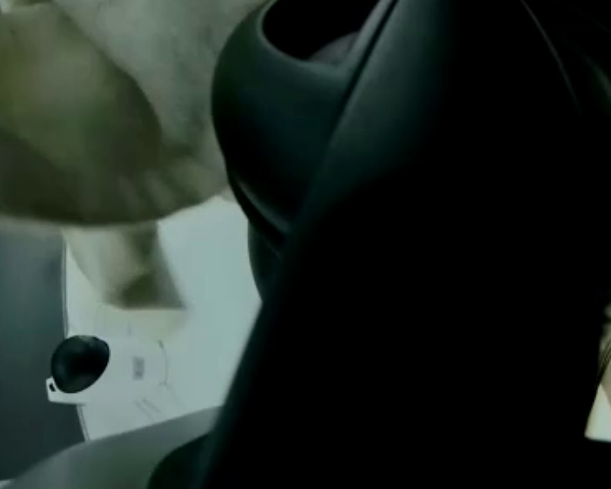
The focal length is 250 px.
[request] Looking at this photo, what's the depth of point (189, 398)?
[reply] About 22.9 centimetres.
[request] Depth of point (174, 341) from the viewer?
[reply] About 26.0 centimetres.
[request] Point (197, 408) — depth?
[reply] About 22.3 centimetres.
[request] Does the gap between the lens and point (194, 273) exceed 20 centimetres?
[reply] Yes.
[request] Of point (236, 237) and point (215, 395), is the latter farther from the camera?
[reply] No.
